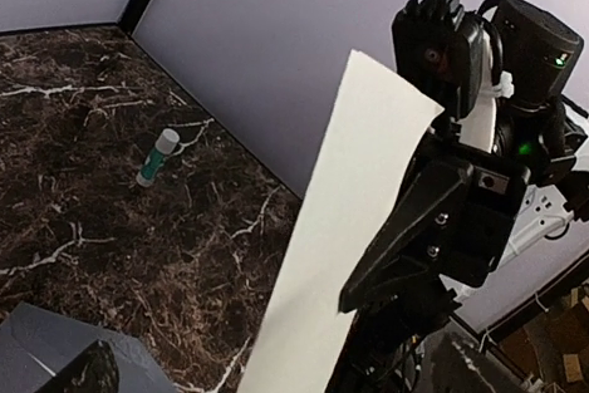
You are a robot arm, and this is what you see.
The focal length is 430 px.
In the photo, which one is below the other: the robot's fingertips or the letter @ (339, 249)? The robot's fingertips.
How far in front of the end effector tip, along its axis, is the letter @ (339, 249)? 58 mm.
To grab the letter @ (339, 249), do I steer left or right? Right.
